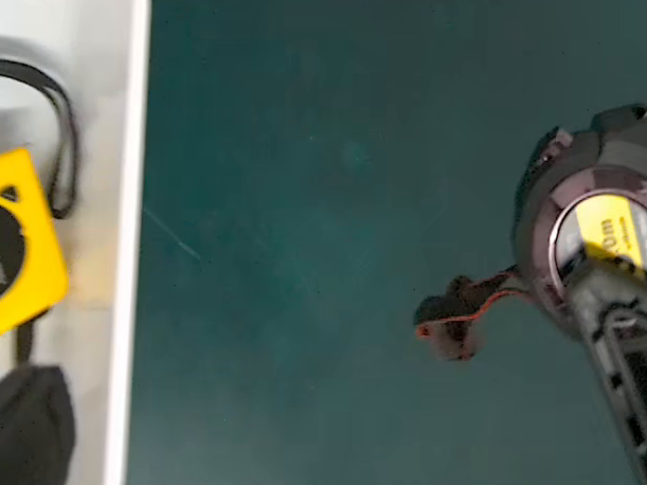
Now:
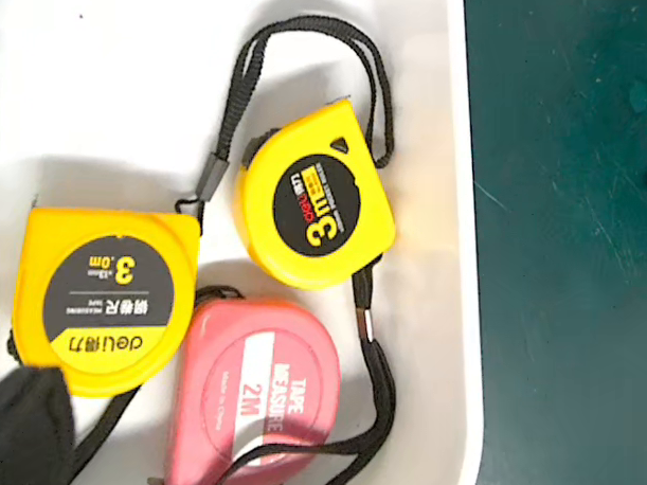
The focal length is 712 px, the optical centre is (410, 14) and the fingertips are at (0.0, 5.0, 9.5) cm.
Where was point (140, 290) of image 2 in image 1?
out of view
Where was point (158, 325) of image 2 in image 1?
out of view
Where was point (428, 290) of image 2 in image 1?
[88, 343]
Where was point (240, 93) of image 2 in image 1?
out of view
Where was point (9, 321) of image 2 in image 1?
out of view
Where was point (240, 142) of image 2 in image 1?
out of view
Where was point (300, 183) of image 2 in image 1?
out of view
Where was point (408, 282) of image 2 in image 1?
[74, 335]
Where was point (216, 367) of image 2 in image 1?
out of view
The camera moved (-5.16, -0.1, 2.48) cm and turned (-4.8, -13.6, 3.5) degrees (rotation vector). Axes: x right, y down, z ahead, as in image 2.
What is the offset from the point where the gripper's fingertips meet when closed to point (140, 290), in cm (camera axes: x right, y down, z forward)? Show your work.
Match in image 1: out of view, so can't triangulate
Depth by eye ~ 23.2 cm
Right of the camera ~ -8.8 cm
Down from the camera ~ 8.4 cm
Offset = (right, down, depth) - fingertips = (-8.8, 8.4, 23.2) - (0.0, 5.0, 9.5) = (-8.8, 3.4, 13.7) cm
Between the fingers? no
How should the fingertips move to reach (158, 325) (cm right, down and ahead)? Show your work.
Match in image 1: out of view, so can't triangulate
Depth by eye ~ 23.2 cm
Right of the camera ~ -8.2 cm
Down from the camera ~ 9.5 cm
Offset = (right, down, depth) - fingertips = (-8.2, 9.5, 23.2) - (0.0, 5.0, 9.5) = (-8.2, 4.5, 13.7) cm
Between the fingers? no
